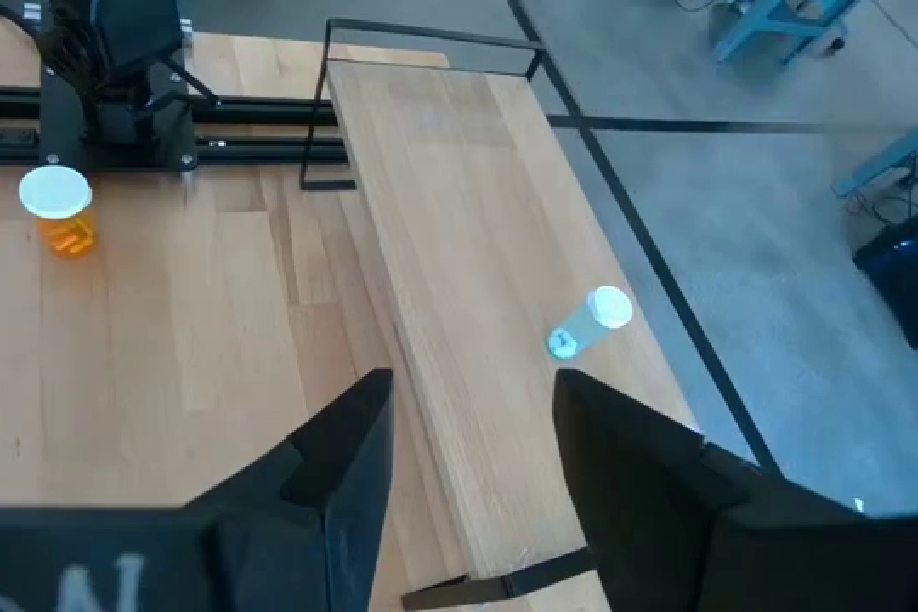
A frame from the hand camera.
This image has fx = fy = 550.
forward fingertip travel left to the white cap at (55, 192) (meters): 0.311
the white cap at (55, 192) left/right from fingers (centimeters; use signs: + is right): -28.0
